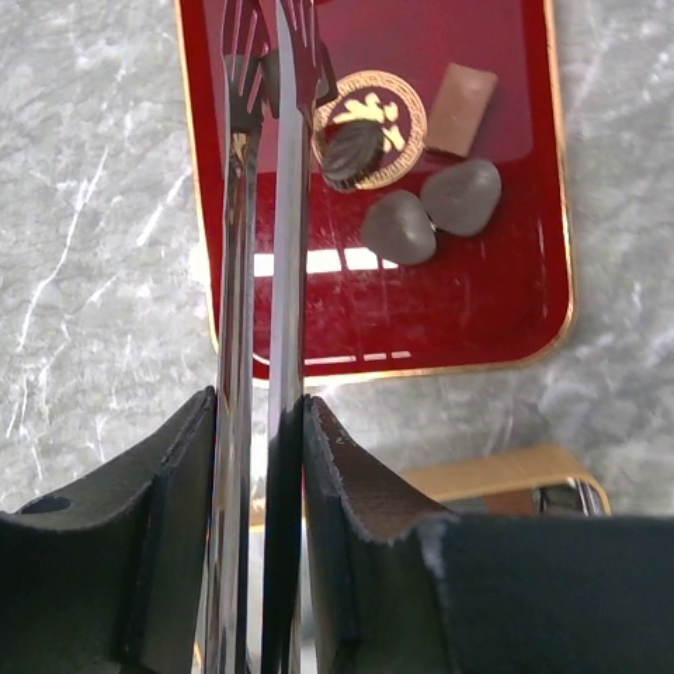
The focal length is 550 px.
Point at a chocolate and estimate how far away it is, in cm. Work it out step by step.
Position in the image: (468, 87)
Edge pixels: (442, 151), (473, 70)
Span in the image = √((473 - 442)² + (151 - 70)²) = 87 px
Actual span ≈ 3.6 cm
Depth = focal length × actual span / span in the image = 550 × 3.6 / 87 = 22.8 cm
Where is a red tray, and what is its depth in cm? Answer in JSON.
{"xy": [489, 302], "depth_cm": 25.8}
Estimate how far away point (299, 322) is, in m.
0.139
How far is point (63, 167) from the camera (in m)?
0.316
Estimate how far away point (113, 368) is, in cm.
31.7
